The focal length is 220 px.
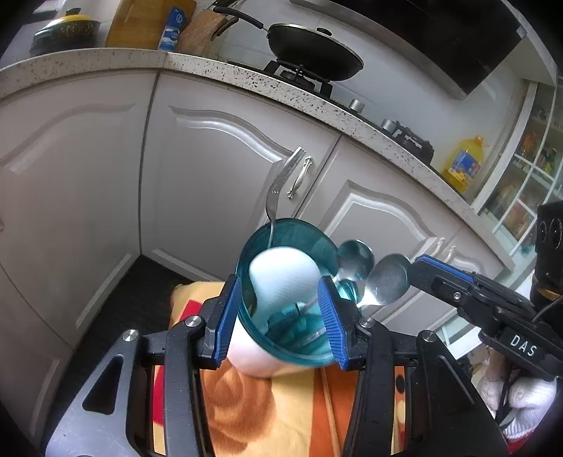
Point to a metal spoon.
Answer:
[387,281]

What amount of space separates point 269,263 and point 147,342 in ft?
0.333

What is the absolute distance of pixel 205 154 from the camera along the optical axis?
46.6cm

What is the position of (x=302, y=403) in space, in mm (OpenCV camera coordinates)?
(28, 204, 193)

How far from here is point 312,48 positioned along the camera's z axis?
0.421 metres

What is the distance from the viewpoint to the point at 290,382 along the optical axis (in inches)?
8.33

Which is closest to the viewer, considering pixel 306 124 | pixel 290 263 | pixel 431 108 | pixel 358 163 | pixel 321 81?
pixel 290 263

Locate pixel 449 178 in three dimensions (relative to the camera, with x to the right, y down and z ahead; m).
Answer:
(0.829, -0.252, 0.788)

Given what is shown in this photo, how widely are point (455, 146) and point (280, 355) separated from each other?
121.5cm

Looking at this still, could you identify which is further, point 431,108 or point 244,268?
point 431,108

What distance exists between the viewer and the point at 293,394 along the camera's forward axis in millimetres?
200

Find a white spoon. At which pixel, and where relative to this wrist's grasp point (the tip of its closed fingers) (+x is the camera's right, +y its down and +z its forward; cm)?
(282, 278), offset (0.3, 0.0, 2.5)

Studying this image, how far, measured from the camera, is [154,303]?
63.1 cm

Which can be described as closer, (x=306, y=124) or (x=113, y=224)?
(x=306, y=124)

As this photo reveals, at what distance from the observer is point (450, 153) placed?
79.5cm

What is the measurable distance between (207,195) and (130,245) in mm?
378

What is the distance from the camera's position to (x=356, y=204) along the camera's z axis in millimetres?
485

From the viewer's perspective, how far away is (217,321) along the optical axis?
80 millimetres

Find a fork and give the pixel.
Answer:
[282,183]

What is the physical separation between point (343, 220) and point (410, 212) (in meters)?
0.178
